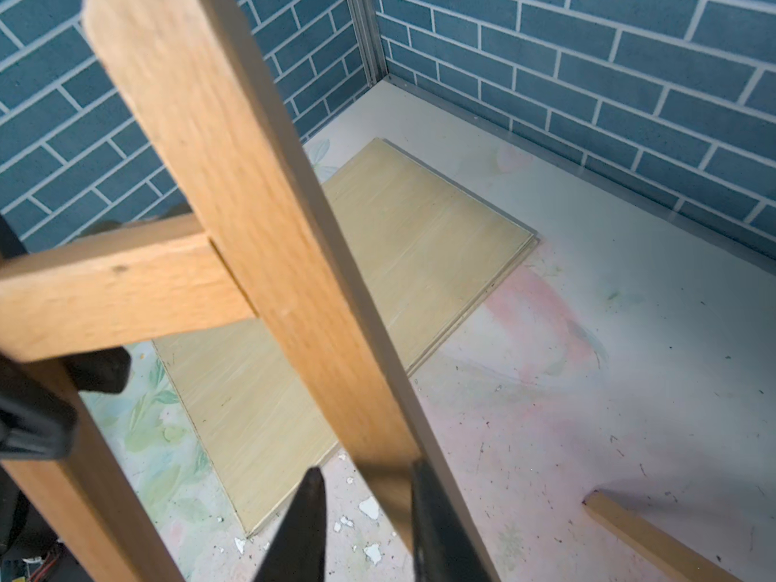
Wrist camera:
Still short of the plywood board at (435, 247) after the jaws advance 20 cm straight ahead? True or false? true
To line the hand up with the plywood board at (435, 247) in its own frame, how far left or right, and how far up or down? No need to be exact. Shift 10 cm to the right and 13 cm down.
